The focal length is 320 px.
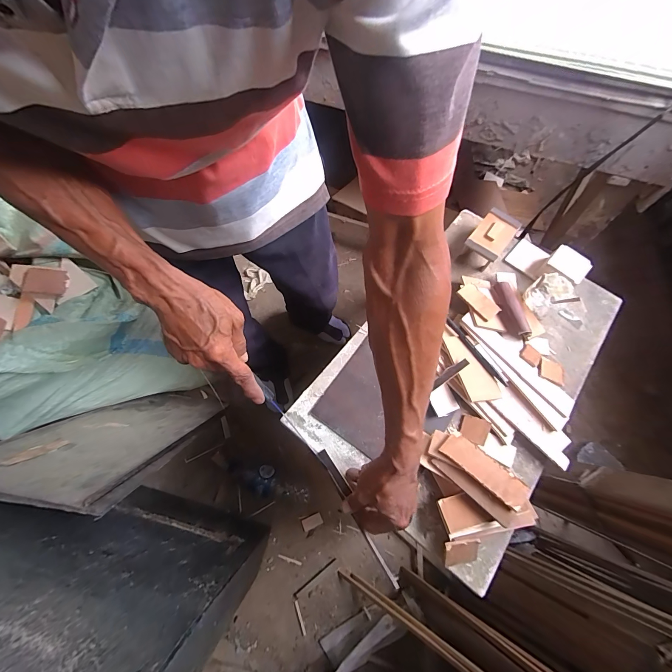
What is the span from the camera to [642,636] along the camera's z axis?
0.520 metres

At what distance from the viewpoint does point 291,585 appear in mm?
837

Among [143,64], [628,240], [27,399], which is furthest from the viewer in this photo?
[628,240]

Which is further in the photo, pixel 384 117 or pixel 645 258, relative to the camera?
pixel 645 258

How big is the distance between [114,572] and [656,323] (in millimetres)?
2122

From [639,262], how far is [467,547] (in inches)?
73.97

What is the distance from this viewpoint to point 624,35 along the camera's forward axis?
1003mm

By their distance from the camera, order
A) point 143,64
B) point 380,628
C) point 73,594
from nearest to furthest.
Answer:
point 143,64, point 73,594, point 380,628

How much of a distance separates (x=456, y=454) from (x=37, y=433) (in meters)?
0.813

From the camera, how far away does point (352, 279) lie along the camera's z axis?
4.088 feet

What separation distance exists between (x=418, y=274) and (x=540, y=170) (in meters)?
1.765

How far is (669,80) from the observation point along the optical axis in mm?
584

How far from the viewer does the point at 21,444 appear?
59.9 cm

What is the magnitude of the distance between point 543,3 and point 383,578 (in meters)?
2.191

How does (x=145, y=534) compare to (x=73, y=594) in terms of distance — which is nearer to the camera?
(x=73, y=594)

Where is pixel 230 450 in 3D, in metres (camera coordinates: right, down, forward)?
(-0.320, 0.347, 0.962)

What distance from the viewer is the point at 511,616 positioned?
0.689m

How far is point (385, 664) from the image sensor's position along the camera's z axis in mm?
799

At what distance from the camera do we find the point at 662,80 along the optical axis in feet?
1.910

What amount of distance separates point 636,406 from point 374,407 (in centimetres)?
122.7

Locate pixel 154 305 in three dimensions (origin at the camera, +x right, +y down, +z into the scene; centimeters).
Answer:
(-18.2, -3.1, 31.8)

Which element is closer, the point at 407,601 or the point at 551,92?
the point at 551,92

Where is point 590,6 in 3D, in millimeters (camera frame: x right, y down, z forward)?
(913, -1184, 1139)
